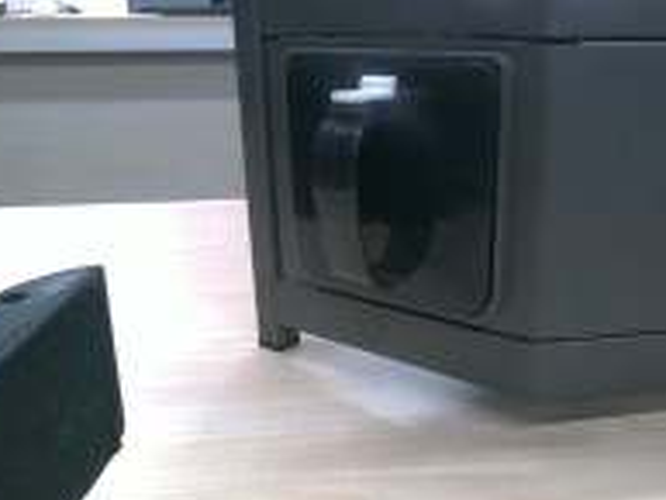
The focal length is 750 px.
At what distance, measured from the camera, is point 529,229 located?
21.7 centimetres

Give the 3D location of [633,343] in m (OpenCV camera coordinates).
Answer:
(0.096, 0.030, 0.232)

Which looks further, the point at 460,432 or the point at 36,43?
the point at 36,43

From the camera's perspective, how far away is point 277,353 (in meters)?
0.322

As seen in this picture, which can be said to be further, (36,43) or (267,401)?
(36,43)

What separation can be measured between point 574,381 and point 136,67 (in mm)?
1440

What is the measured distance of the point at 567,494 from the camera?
0.712 feet

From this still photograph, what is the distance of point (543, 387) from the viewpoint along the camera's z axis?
232mm

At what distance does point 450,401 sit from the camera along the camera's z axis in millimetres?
276

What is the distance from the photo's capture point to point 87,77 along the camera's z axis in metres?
1.528

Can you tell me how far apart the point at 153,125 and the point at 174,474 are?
1.408m

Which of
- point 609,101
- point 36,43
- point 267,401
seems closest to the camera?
point 609,101

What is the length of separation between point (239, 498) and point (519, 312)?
0.331 ft

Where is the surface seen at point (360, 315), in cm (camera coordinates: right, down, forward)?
(1.1, 2.4, 27.8)

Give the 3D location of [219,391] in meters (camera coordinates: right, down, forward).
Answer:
(-0.042, 0.054, 0.291)

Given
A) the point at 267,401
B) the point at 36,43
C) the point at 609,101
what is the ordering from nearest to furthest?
the point at 609,101 → the point at 267,401 → the point at 36,43

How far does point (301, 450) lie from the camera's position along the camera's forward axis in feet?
0.819

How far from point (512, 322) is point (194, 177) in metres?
1.438

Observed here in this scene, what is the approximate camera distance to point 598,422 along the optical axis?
25.4cm

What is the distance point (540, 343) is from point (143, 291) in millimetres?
233

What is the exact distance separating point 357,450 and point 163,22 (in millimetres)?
1394

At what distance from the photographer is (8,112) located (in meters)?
1.528
